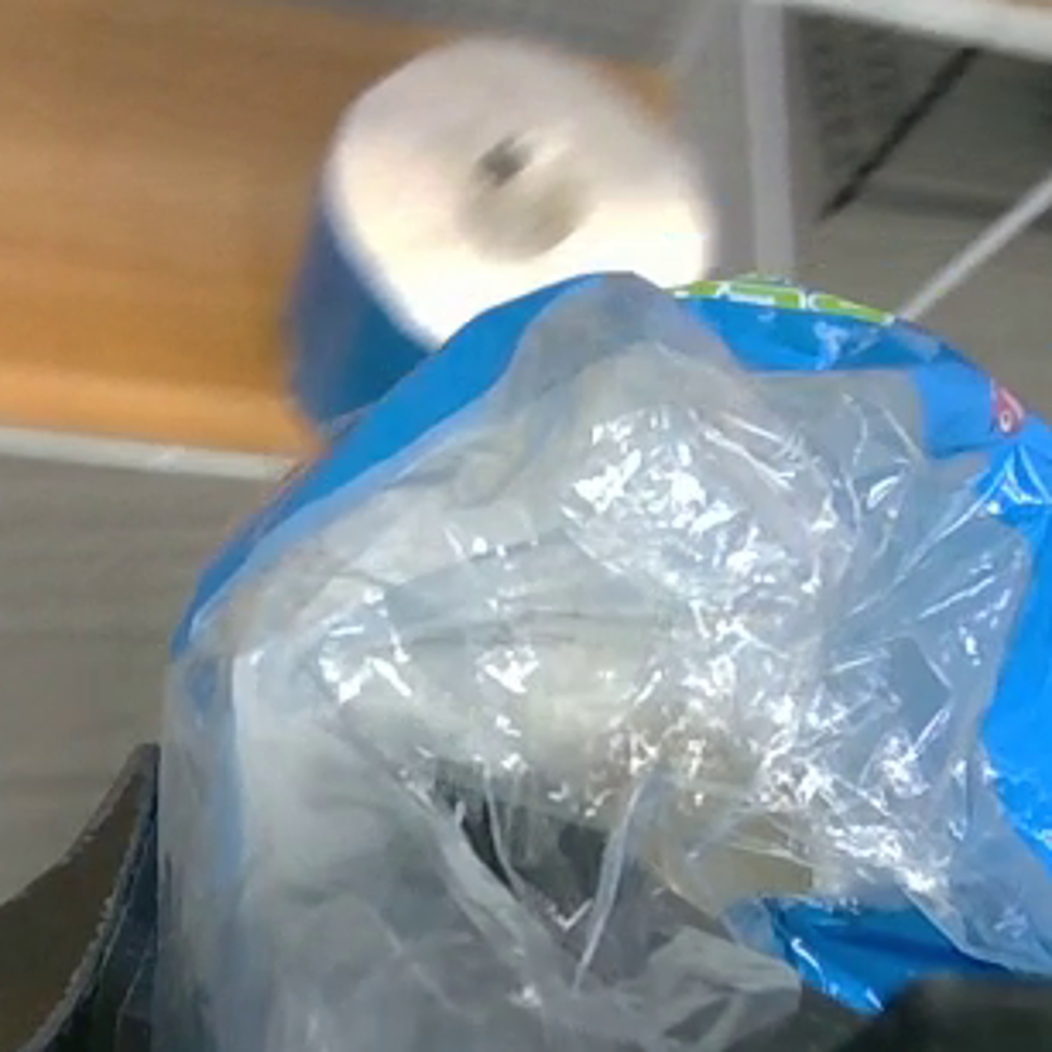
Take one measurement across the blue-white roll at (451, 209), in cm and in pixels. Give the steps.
True size ≈ 11.2 cm
Endpoints: (304, 268), (661, 127)
Size in the image = √((661 − 304)² + (268 − 127)²) = 384 px
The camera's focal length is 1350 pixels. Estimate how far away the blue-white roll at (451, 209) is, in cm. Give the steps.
Distance from the camera = focal length × true size ÷ size in the image = 1350 × 11.2 ÷ 384 = 39.4 cm
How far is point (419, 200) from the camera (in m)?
0.367
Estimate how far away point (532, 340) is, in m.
0.119
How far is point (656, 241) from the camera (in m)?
0.380
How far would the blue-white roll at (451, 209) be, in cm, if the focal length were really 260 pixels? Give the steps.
Distance from the camera = focal length × true size ÷ size in the image = 260 × 11.2 ÷ 384 = 7.6 cm
